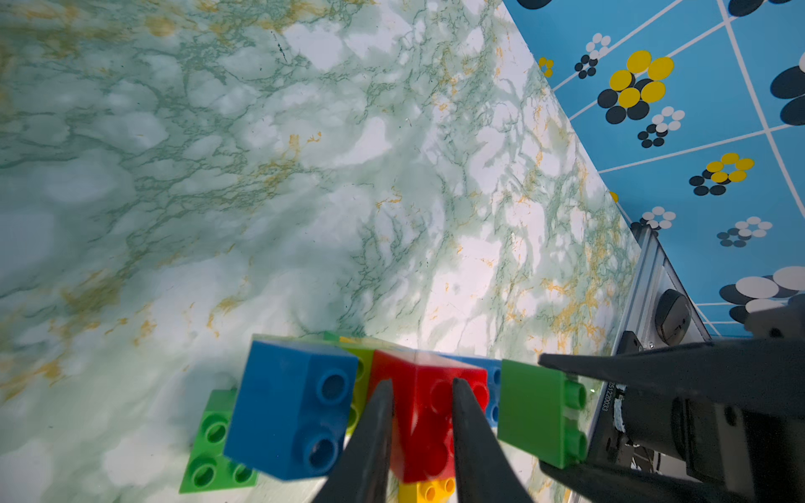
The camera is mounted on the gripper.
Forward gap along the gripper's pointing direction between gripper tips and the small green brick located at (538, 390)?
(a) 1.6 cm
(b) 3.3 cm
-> a
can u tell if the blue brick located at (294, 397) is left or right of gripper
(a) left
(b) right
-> a
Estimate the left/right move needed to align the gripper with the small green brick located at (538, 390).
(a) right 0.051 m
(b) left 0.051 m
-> a
